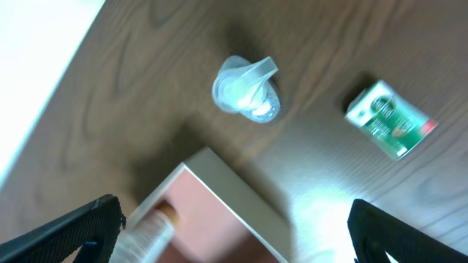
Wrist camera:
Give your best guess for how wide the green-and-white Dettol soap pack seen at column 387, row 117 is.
Around 5.8 cm.
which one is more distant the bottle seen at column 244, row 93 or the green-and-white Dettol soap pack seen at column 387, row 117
The green-and-white Dettol soap pack.
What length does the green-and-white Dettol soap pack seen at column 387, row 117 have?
Around 9.0 cm.
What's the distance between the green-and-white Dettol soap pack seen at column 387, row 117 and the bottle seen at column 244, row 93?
Around 20.4 cm.
